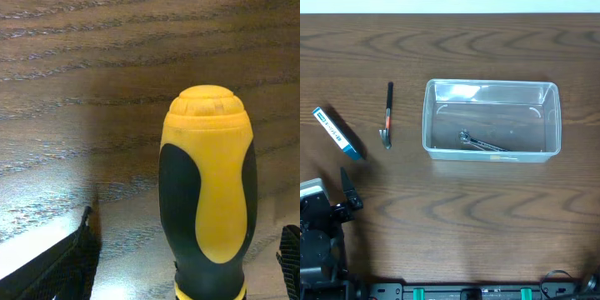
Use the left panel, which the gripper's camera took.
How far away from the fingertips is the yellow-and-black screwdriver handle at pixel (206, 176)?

Approximately 4 cm

